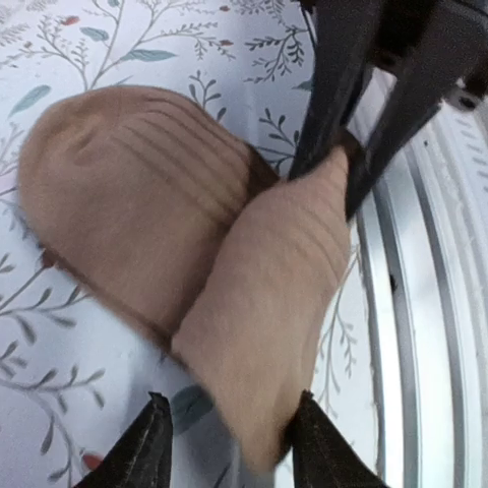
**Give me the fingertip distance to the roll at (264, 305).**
3.9 cm

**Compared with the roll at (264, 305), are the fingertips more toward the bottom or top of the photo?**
bottom

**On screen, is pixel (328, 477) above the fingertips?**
no

